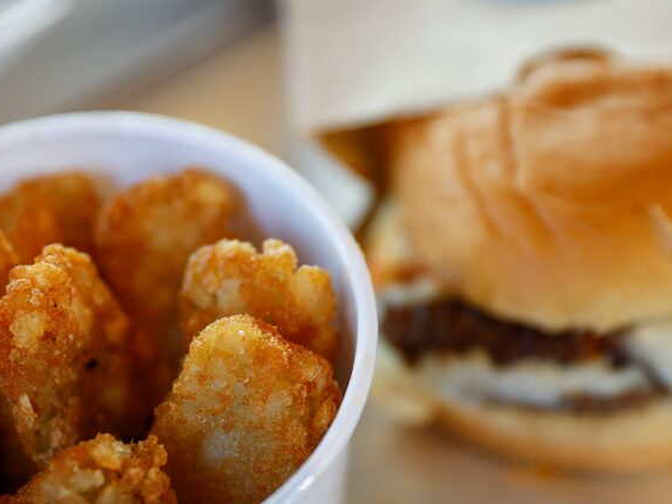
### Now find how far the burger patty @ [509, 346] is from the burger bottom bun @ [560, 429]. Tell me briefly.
Straight line: 0.9in.

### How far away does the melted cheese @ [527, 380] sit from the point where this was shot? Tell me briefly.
Approximately 13.7in.

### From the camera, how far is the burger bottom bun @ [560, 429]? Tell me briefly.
The camera is 13.5in from the burger bottom bun @ [560, 429].

